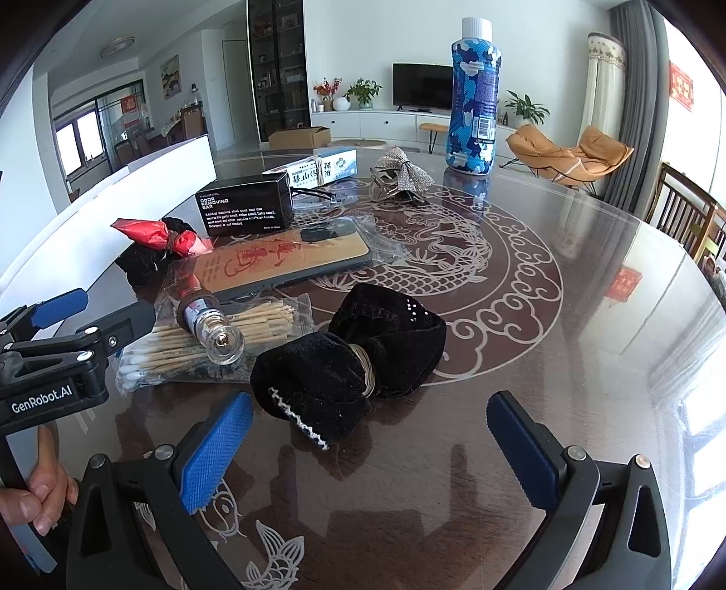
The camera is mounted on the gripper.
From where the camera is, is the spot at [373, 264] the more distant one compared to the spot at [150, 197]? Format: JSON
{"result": false}

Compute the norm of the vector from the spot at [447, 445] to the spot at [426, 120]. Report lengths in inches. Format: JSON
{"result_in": 115.6}

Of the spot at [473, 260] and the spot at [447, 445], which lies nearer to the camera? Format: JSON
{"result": "spot at [447, 445]"}

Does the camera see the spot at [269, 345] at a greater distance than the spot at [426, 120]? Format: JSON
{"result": false}

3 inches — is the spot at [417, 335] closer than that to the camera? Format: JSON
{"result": false}

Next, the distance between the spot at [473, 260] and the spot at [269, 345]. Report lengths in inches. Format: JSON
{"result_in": 7.3}

